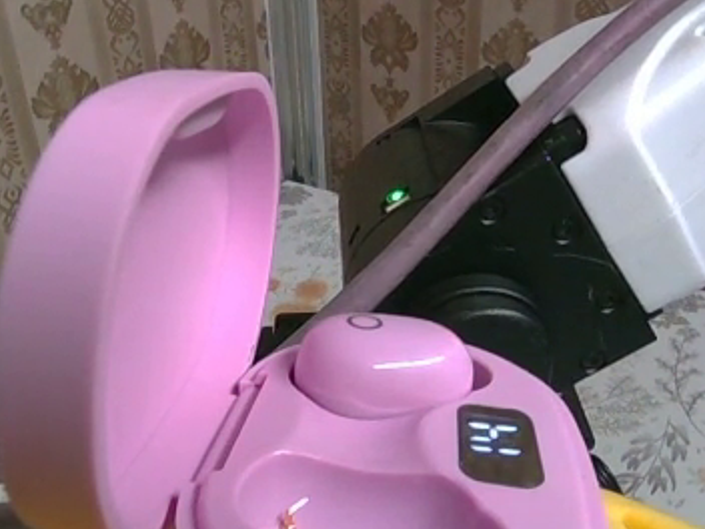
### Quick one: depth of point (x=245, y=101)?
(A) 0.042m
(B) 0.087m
B

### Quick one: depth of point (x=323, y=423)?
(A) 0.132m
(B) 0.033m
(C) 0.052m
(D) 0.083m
D

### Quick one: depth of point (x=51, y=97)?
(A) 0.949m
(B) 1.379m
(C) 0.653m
C

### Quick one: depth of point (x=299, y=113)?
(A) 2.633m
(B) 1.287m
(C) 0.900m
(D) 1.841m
C

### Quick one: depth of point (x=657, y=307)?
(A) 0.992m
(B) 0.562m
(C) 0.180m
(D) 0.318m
C

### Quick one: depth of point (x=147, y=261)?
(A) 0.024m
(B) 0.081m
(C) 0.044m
B

